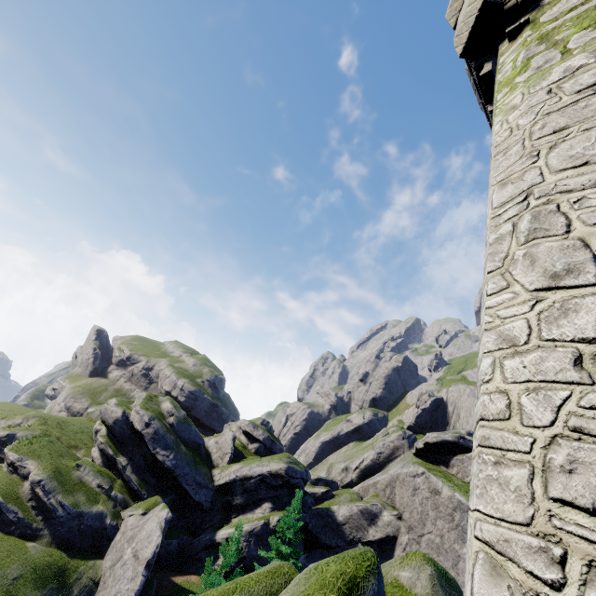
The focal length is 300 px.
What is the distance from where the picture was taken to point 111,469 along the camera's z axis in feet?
118

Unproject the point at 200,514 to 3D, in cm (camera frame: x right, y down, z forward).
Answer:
(-1198, 2666, 3669)

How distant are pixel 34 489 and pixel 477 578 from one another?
42.2 m

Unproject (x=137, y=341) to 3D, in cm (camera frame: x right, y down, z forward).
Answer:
(-4191, 1130, 7775)

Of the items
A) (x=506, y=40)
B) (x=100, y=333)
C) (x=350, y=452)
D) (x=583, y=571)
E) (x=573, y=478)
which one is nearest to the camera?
(x=583, y=571)

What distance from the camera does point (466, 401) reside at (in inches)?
2507

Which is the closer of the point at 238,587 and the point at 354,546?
the point at 238,587

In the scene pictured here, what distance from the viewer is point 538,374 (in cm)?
214

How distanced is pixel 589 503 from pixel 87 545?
42524mm

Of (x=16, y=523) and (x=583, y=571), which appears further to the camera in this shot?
(x=16, y=523)

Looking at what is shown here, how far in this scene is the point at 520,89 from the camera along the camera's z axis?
4.16 m

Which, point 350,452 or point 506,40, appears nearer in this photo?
point 506,40

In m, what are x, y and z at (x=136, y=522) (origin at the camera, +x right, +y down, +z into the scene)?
(-16.41, 22.84, 30.27)

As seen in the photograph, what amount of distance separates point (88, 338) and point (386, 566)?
277 ft

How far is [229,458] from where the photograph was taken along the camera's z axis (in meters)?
40.4

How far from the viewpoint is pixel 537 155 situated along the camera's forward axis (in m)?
3.25

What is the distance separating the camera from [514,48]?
4906 mm

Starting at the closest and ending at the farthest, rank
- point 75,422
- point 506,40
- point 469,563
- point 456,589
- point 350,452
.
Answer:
point 469,563 < point 506,40 < point 456,589 < point 75,422 < point 350,452

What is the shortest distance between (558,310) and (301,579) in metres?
5.18

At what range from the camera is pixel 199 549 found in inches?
1310

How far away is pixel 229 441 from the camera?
139ft

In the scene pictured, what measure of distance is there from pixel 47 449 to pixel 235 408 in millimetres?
47276

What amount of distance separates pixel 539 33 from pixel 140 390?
243 feet
